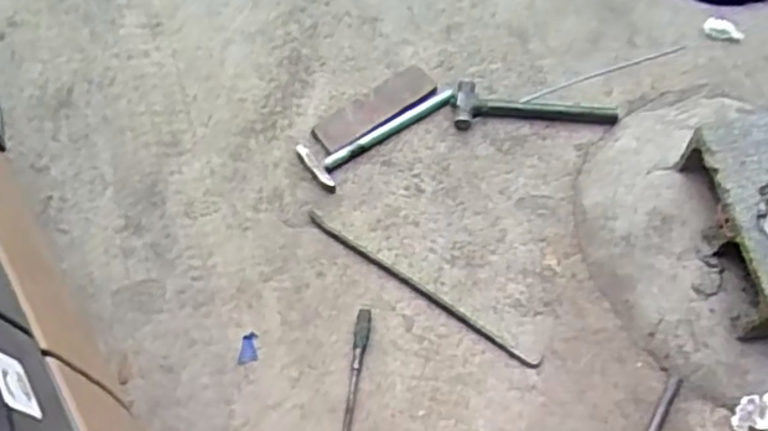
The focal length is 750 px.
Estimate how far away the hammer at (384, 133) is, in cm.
167.3
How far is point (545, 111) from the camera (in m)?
1.644
